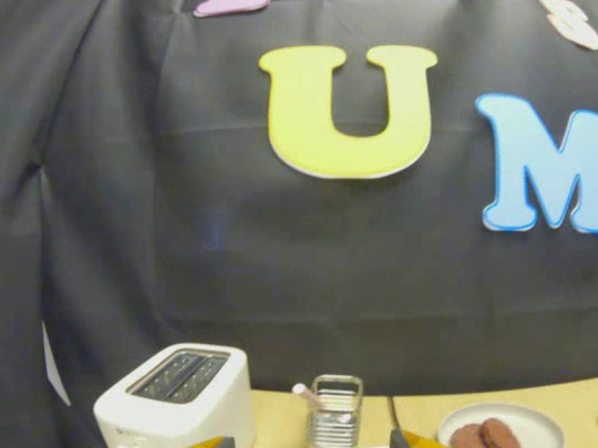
Seen from the camera, of the white toaster at 177,403 and pixel 219,273 the further one is pixel 219,273.
Of pixel 501,107 and pixel 131,403, the camera is farther from pixel 501,107.
A straight line from the white toaster at 177,403 to pixel 131,403 would be 0.051 m long.
The camera's distance to pixel 251,256 comes out to 0.669 m.
In the real scene, pixel 349,61 and pixel 251,256 are separated by 0.498 m, point to point.
